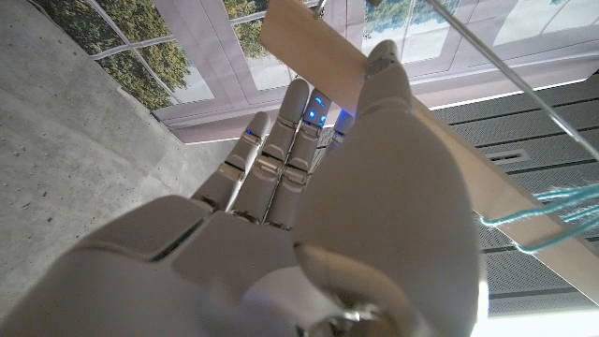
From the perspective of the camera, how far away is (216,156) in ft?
4.196

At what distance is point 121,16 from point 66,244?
526 millimetres

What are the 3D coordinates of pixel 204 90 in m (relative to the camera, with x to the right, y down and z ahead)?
(-0.318, -0.255, 0.670)

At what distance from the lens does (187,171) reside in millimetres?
993

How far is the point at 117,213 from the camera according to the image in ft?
2.116

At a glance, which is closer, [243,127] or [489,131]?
[243,127]

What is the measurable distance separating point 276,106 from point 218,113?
215 mm

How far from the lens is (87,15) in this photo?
476 millimetres

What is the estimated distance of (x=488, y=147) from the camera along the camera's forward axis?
1366 millimetres

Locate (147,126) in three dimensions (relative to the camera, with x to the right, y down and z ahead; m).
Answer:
(-0.595, -0.173, 0.795)

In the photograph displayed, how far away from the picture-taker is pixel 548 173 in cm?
122.9

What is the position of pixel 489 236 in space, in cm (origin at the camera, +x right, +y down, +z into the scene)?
(104.1, 31.3, 116.8)

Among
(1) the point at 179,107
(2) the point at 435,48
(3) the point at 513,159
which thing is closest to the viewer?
(2) the point at 435,48

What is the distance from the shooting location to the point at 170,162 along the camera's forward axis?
89.2 cm

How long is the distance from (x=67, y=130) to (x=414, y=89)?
1021 millimetres

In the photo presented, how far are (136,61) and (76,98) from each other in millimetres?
189

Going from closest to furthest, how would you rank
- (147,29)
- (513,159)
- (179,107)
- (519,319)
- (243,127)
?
(147,29) < (179,107) < (243,127) < (519,319) < (513,159)

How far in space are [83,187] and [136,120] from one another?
28.3 centimetres

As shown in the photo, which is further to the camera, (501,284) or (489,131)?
(489,131)

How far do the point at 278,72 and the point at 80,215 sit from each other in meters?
0.648

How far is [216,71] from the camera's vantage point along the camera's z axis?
2.036 feet

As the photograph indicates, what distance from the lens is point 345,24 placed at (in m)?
0.536

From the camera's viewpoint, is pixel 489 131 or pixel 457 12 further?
pixel 489 131
